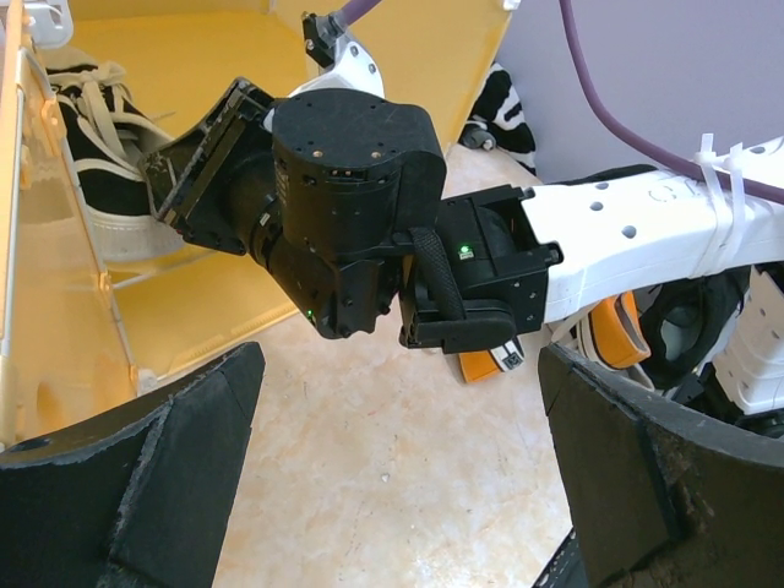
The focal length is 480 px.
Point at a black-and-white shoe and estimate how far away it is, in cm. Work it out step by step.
Location: (110, 134)
Edges: (98, 64), (152, 257)
Apparent size = √((152 - 98)² + (257 - 64)²) = 200 px
Physical size ≈ 15.0 cm
Depth = focal length · physical size / apparent size = 480 · 15.0 / 200 = 36.0 cm
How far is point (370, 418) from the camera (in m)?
0.503
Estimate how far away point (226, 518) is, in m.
0.124
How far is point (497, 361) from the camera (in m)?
0.533
